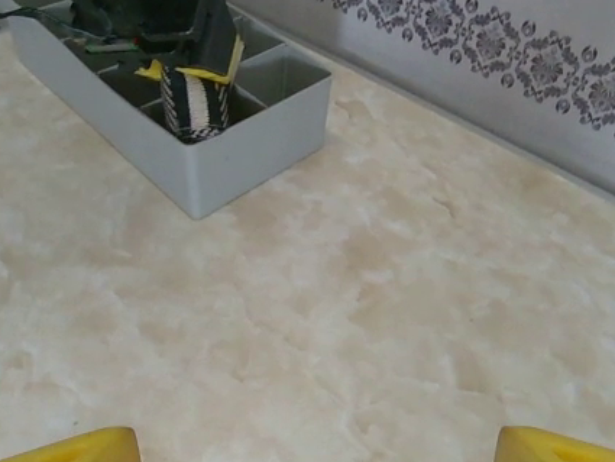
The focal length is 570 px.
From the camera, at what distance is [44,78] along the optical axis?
567mm

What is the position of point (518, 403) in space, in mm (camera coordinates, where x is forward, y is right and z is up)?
(381, 143, -117)

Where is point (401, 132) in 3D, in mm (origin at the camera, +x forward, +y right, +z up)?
(572, 94, 99)

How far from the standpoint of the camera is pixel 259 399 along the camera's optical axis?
369 millimetres

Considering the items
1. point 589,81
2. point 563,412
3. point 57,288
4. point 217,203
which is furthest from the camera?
point 589,81

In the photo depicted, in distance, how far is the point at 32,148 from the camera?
1.684 feet

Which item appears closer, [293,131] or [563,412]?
[563,412]

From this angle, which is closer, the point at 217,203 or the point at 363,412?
the point at 363,412

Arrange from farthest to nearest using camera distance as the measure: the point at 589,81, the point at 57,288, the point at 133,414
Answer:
the point at 589,81 → the point at 57,288 → the point at 133,414

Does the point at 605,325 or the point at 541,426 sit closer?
the point at 541,426

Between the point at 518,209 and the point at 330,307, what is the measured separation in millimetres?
209

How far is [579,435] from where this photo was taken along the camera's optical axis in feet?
1.207

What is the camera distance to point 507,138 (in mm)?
608

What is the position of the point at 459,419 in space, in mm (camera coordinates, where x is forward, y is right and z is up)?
(370, 100, -124)

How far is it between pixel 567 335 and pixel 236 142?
28.8cm

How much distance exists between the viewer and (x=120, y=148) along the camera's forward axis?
50.2 centimetres

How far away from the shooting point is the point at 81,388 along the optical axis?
1.194ft

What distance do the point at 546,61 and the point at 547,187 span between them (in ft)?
0.396

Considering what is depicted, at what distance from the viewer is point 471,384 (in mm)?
387

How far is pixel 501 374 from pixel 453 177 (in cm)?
20.4

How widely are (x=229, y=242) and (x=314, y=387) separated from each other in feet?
0.462

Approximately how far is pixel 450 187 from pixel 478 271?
98 millimetres

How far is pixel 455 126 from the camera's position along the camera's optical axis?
587mm
